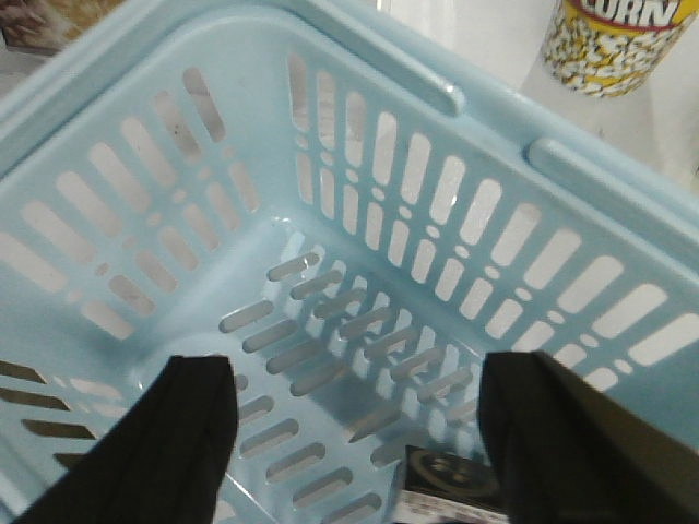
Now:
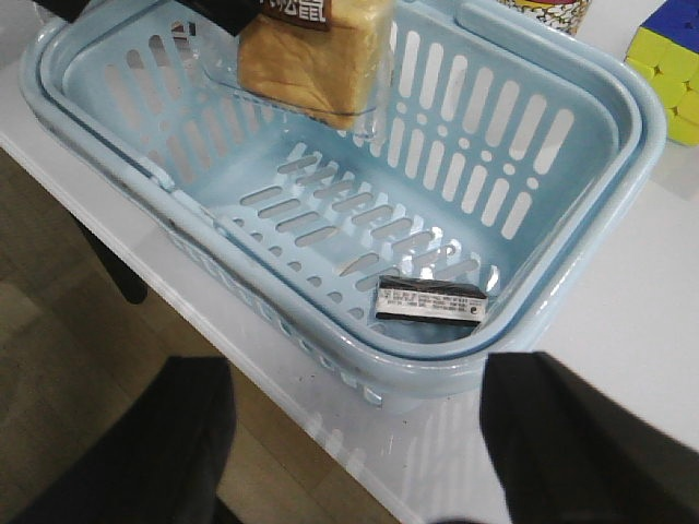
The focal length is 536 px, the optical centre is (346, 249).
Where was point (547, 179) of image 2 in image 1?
[648, 372]
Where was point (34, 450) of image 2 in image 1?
hidden
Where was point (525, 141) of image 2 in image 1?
[621, 324]
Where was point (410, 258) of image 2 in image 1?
[441, 412]
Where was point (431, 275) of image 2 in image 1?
[471, 443]
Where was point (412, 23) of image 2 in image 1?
[455, 148]
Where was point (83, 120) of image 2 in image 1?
out of view
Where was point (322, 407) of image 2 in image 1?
out of view
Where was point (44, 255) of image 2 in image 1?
hidden
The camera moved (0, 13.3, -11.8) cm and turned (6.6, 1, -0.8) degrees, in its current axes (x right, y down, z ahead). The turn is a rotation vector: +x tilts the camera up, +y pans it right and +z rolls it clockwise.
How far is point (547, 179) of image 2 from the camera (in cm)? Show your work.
Same point in image 1: (648, 372)
Lens distortion: small
With the camera's turn undone = (648, 372) rotated by (-6.6, -1, 0.8) degrees = (644, 442)
Shift in y = 442 − 179 = 263 px
Pixels from centre = 442 − 249 = 193 px
Depth = (focal length × move down − pixels from centre × move ahead) ÷ shift = (536 × 13.3 − 193 × (-11.8)) ÷ 263 = (7128.8 − (-2277.4)) ÷ 263 = 9406.2 ÷ 263 = 35.8 cm
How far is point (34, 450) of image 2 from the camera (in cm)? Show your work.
Same point in image 1: hidden, so can't triangulate
Estimated depth ≈ 113.2 cm
